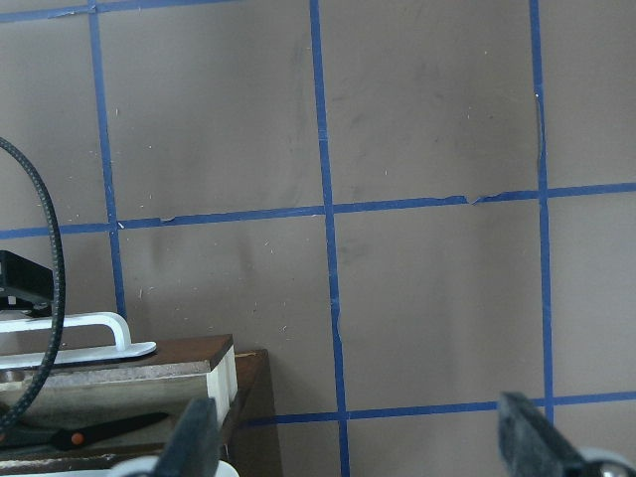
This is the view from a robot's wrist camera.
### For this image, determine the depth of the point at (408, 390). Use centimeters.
approximately 53.0 cm

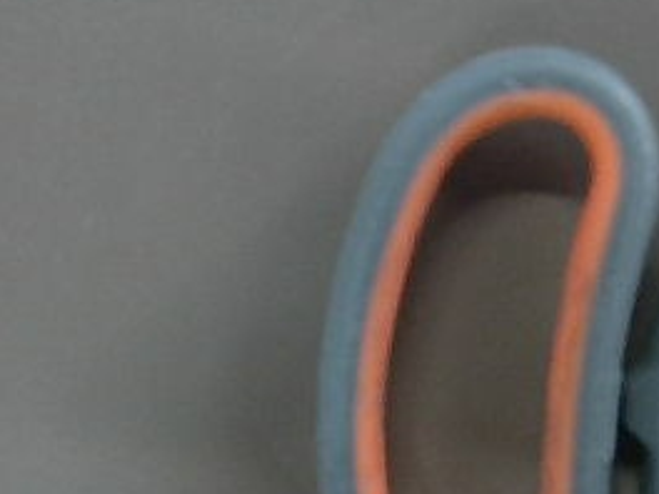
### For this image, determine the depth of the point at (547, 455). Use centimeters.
approximately 13.6 cm

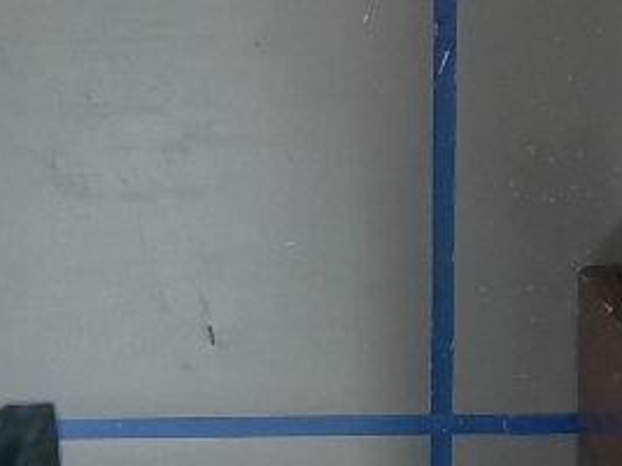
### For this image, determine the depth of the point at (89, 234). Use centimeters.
approximately 47.4 cm

